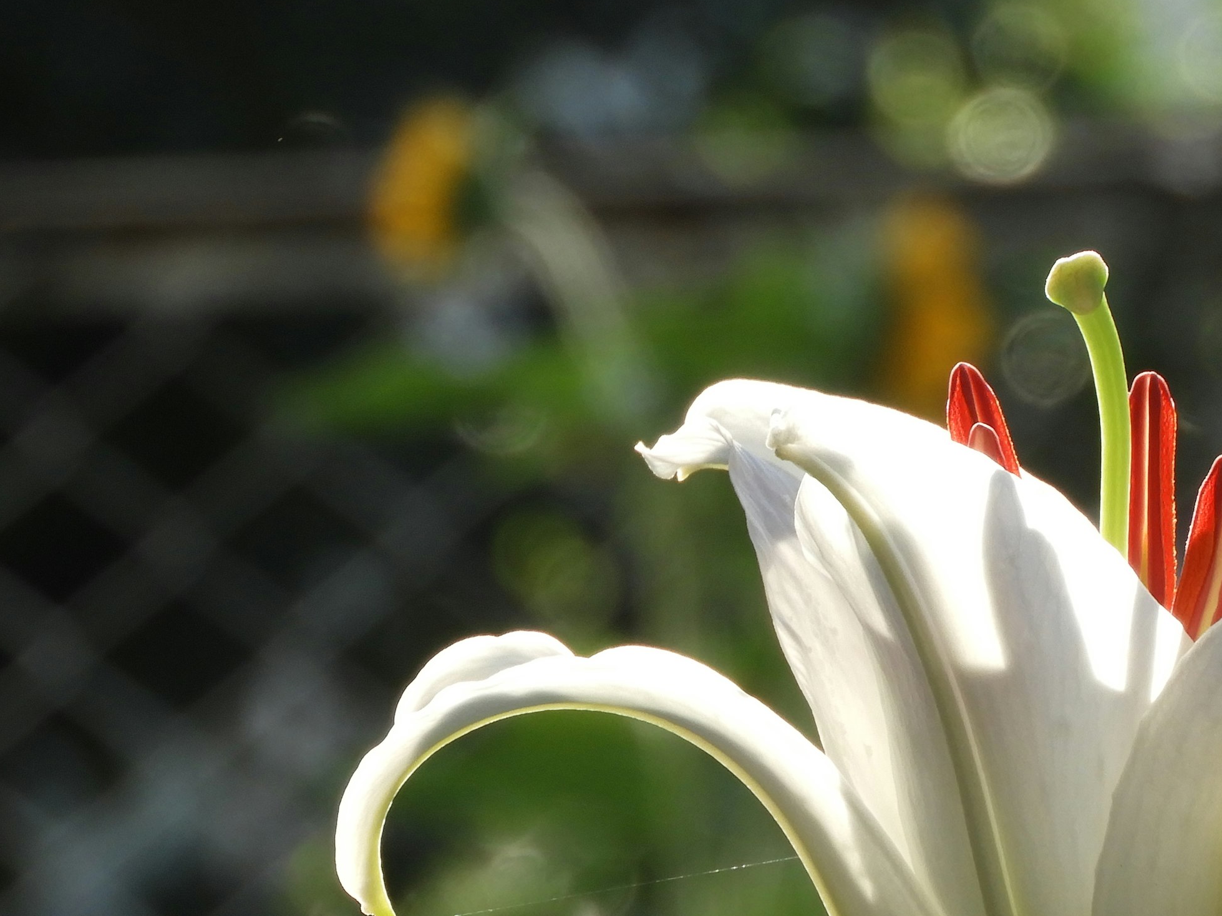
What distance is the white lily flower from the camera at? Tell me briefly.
Around 35.5 cm.
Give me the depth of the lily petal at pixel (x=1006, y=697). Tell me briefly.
35.4 cm.
